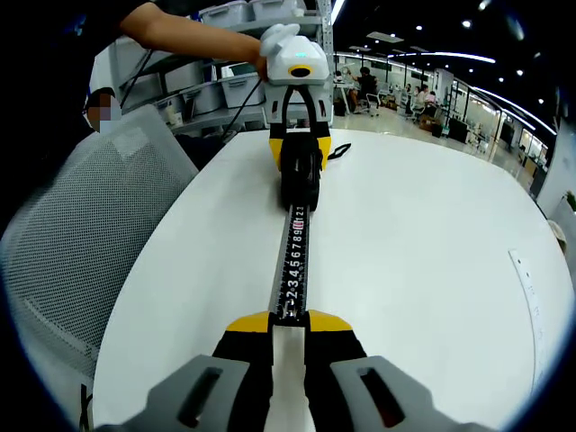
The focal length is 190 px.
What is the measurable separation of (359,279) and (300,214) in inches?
3.67

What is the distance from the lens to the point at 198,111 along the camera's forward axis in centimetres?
110.2

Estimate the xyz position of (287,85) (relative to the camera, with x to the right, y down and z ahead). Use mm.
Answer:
(-5, -183, 207)

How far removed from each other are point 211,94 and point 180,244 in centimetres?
129.3

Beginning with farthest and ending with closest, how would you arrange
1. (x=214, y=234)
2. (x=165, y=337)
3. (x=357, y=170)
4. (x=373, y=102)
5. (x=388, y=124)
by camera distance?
1. (x=373, y=102)
2. (x=388, y=124)
3. (x=357, y=170)
4. (x=214, y=234)
5. (x=165, y=337)

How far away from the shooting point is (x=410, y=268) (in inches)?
6.65

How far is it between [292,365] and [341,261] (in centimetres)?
11.0

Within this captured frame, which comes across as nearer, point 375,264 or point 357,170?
point 375,264

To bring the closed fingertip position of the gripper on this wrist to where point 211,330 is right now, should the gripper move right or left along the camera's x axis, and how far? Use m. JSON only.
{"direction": "left", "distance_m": 0.073}

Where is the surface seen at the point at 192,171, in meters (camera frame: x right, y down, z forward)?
(-0.202, -0.105, 0.342)

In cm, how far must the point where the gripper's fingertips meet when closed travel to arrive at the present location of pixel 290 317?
0.9

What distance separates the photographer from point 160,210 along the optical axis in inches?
11.15

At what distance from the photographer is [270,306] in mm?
153

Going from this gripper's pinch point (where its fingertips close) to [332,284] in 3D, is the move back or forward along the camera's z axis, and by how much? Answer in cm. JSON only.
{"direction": "forward", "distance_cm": 4.1}

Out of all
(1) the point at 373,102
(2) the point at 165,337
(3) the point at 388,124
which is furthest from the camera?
(1) the point at 373,102

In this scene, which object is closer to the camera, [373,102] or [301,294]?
[301,294]

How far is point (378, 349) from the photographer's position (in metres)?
0.117

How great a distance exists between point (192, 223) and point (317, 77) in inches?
9.85

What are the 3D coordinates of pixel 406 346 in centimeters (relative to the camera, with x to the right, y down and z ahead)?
(9.7, 10.5, 11.3)

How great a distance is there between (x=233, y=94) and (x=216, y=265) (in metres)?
1.256

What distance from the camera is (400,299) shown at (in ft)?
0.482

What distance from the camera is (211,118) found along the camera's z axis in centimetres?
94.3

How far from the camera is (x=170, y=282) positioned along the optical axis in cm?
16.9

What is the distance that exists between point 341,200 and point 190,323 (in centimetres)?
23.3

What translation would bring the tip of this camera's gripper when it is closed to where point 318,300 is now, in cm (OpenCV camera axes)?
(2.0, 0.6, 3.1)

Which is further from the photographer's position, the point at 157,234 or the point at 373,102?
the point at 373,102

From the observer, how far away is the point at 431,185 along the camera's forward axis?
0.280 meters
